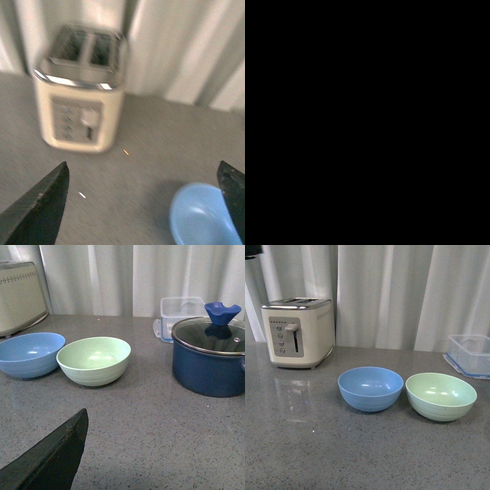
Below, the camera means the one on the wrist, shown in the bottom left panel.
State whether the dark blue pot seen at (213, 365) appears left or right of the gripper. Right.
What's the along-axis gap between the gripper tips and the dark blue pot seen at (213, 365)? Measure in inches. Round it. 8 in.
